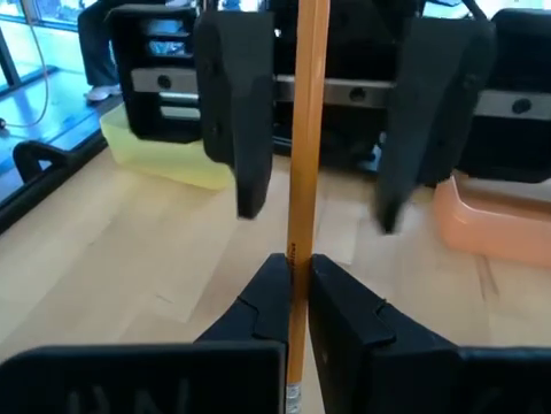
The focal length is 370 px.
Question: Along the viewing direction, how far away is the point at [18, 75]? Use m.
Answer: about 2.574 m

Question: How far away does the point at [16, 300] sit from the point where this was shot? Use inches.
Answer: about 13.6 in

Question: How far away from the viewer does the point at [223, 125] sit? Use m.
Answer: about 0.150 m

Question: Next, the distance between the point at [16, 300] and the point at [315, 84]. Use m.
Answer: about 0.379 m

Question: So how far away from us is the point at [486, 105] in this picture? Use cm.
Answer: about 14.6 cm

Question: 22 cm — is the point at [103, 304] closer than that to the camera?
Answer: no

